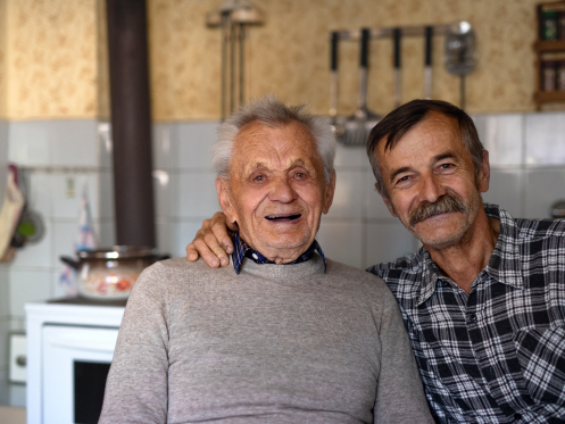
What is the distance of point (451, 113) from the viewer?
138 centimetres

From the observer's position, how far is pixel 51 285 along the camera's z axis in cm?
269

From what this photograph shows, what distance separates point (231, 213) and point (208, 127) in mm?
1401

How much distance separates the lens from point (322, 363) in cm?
126

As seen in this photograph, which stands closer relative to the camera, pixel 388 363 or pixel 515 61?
pixel 388 363

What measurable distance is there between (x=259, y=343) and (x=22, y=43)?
2033mm

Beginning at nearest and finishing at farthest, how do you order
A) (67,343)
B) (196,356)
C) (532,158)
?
(196,356) < (67,343) < (532,158)

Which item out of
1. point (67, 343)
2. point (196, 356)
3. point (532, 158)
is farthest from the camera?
point (532, 158)

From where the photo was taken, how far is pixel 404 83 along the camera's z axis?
259cm

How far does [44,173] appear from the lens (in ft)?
8.79

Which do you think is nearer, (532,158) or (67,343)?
(67,343)

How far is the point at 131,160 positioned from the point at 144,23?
579 millimetres

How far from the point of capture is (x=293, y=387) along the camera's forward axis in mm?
1229

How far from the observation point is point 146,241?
2.53 m

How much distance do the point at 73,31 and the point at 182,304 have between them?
69.3 inches

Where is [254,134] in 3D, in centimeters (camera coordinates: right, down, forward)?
(-6, -17, 138)

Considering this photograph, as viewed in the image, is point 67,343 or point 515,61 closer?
point 67,343

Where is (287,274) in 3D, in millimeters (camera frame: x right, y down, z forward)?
(10, 138, 1369)

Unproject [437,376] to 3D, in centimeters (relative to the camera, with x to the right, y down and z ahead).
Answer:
(33, 36, 133)

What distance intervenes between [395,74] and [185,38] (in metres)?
0.97

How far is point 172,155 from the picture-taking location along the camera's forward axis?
2.82 meters

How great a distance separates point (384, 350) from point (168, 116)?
72.0 inches

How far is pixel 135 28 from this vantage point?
8.41 ft
